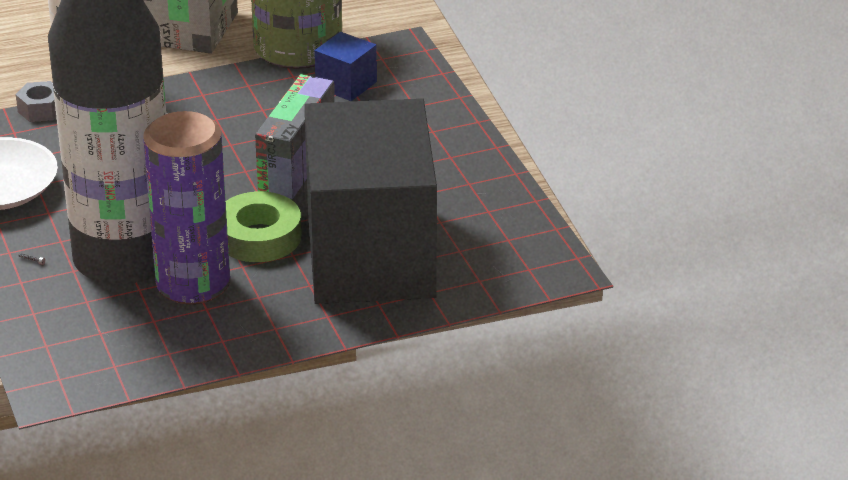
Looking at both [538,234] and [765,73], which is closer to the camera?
[538,234]

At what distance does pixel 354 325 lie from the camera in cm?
158.7

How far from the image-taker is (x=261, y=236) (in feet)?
5.378

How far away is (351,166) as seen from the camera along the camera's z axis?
157.2cm

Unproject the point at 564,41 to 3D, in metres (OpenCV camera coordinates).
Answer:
(0.195, -0.276, 3.151)

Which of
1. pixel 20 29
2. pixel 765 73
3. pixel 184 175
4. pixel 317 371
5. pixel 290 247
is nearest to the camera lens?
pixel 184 175

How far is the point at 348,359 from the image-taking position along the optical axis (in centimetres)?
258.4

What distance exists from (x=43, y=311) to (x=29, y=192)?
0.142m

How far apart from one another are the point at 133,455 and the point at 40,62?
70.2 cm

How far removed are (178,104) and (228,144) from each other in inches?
2.84

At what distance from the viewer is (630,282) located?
2708mm

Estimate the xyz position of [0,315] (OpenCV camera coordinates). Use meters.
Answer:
(-0.298, 0.053, 1.595)

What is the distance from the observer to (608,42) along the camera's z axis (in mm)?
3150

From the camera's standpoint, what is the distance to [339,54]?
1809 millimetres

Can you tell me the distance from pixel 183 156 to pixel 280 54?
13.33 inches

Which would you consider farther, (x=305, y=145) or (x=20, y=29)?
(x=20, y=29)

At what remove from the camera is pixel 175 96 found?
71.83 inches
